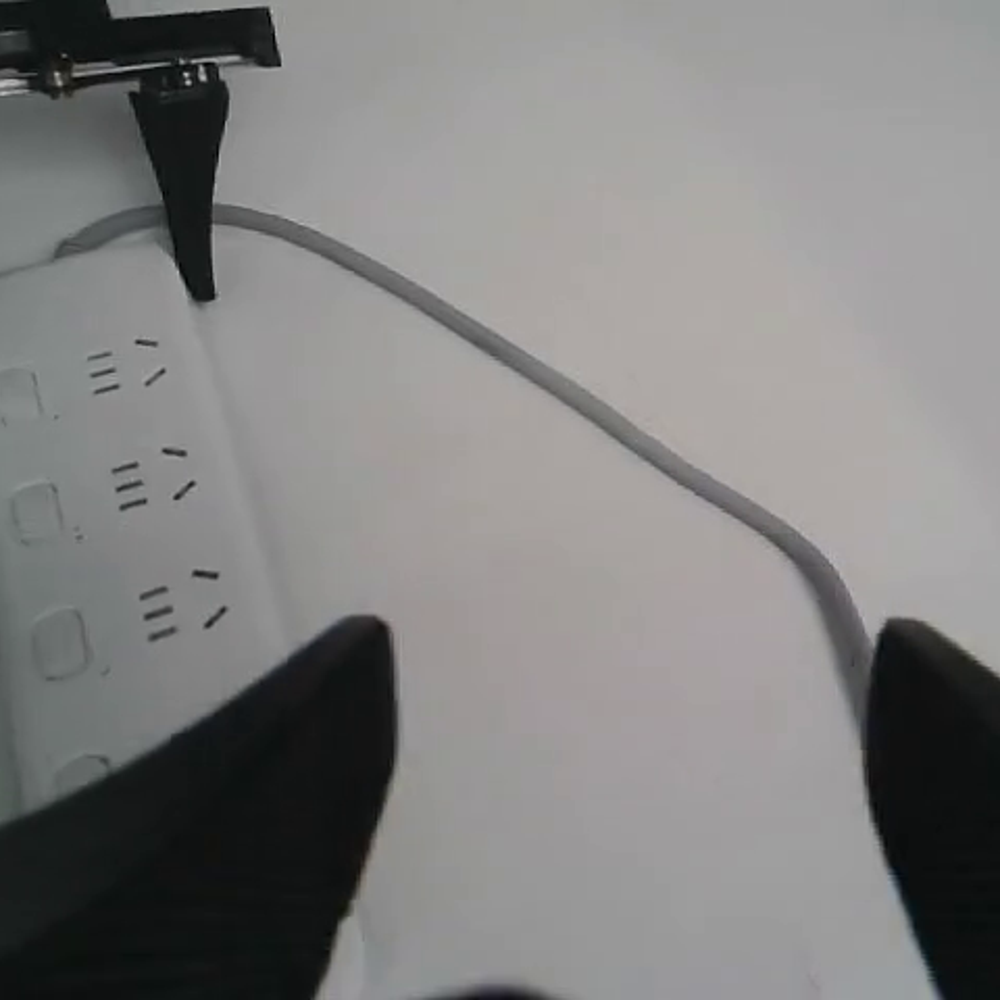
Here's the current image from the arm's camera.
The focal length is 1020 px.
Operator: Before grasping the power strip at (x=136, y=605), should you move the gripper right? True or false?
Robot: false
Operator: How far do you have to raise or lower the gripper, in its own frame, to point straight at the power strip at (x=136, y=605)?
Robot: down by 69 millimeters
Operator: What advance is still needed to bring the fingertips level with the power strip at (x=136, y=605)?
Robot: 164 millimeters
